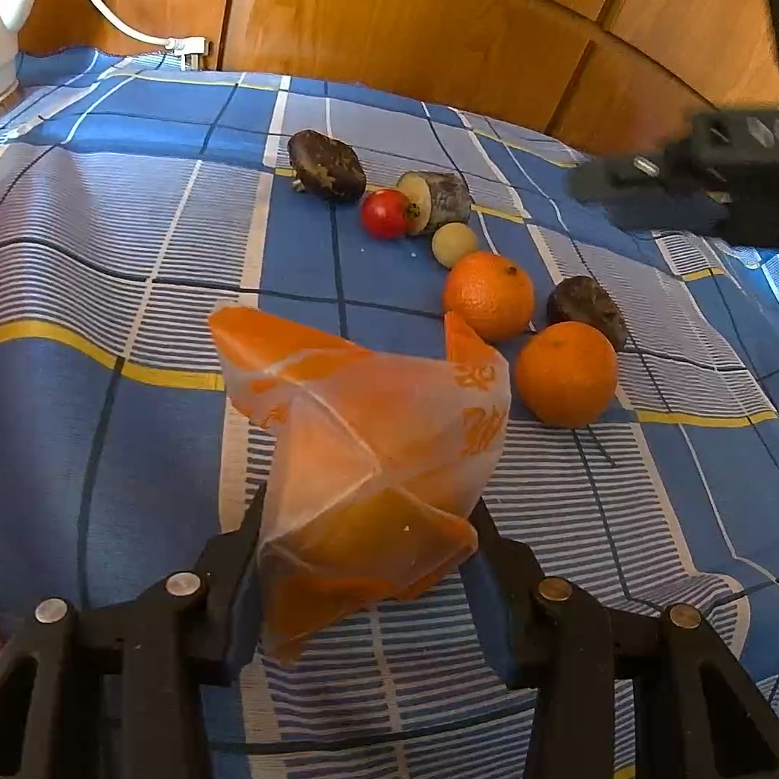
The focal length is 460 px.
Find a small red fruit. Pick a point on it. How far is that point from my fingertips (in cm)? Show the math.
Where the fingertips would meet: pixel (366, 498), depth ~ 13.1 cm
Small red fruit: pixel (385, 209), depth ~ 21.1 cm
Ahead = object depth - fingertip depth = 21.1 - 13.1 = 8.0 cm
Right of the fingertips ~ 0.9 cm
Down from the fingertips ~ -11.7 cm
Total distance = sqrt(ahead**2 + right**2 + down**2) = sqrt(8.0**2 + 0.9**2 + (-11.7)**2) = 14.2 cm
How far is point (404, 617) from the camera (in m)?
0.109
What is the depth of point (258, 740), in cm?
7.6
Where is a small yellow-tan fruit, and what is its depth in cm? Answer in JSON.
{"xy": [455, 239], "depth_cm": 21.3}
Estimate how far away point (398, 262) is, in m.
0.213
